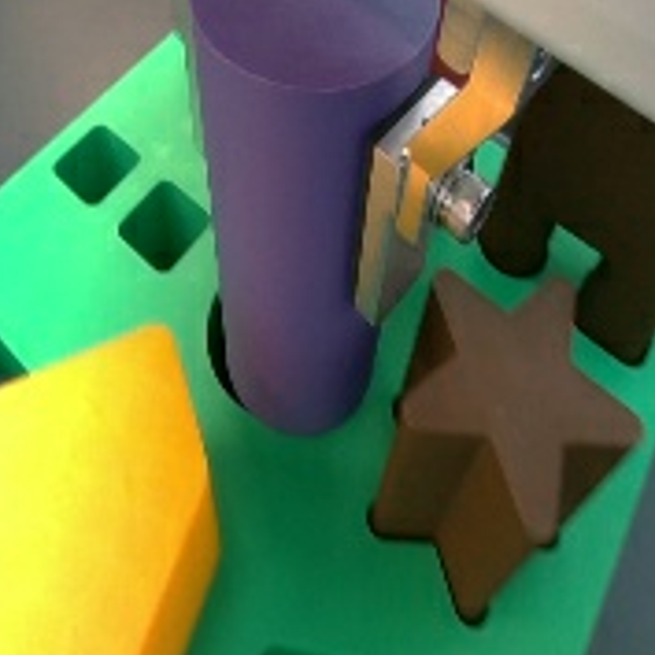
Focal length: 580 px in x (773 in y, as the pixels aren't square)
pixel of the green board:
(35,301)
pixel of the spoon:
no spoon visible
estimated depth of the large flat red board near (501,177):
not visible
